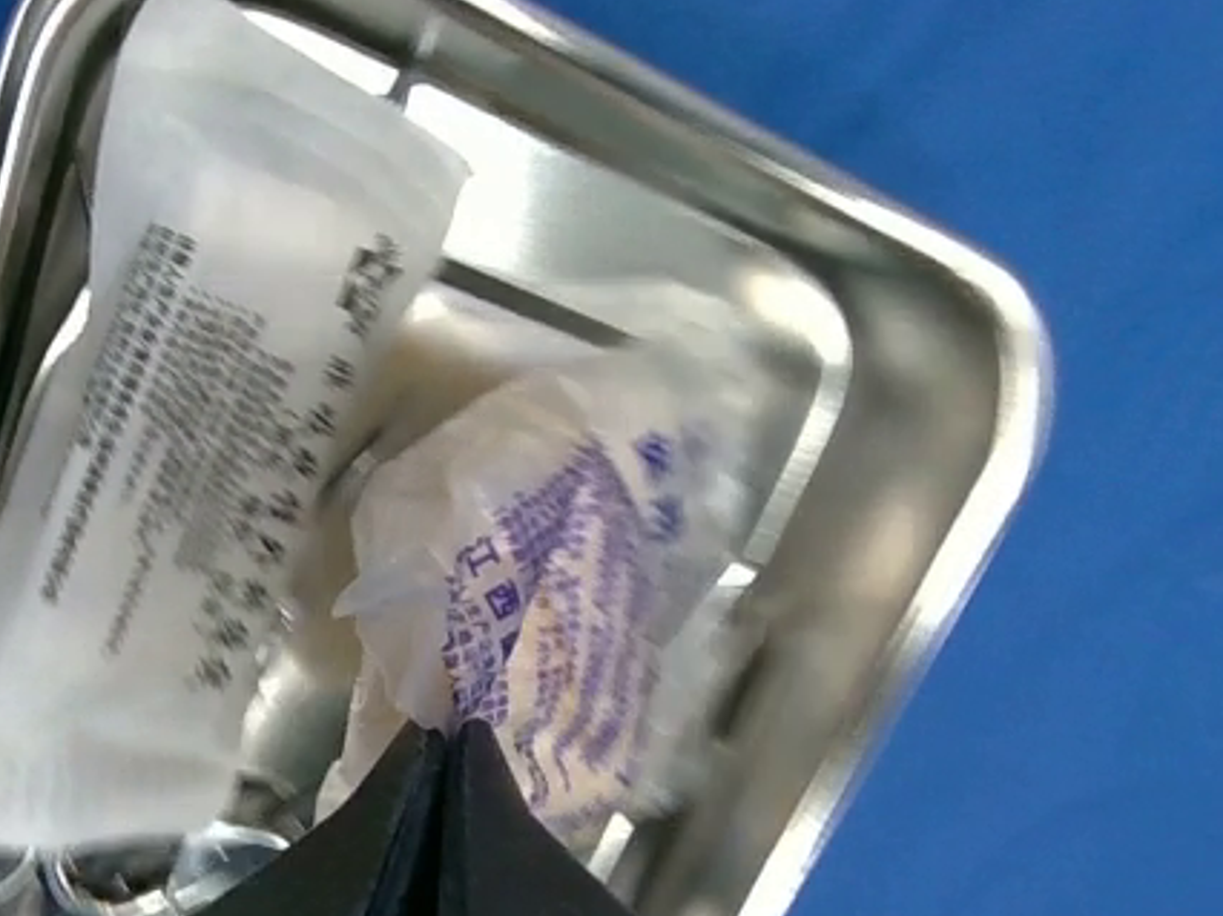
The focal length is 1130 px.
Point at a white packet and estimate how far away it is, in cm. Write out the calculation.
Location: (274, 211)
Edge pixels: (54, 849), (310, 60)
Span in the image = sqrt((310 - 54)^2 + (849 - 60)^2) = 829 px
Physical span: about 12.4 cm
Depth = focal length * physical span / span in the image = 1130 * 12.4 / 829 = 16.9 cm
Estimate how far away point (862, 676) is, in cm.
19.8
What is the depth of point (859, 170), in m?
0.198
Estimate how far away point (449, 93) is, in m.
0.172
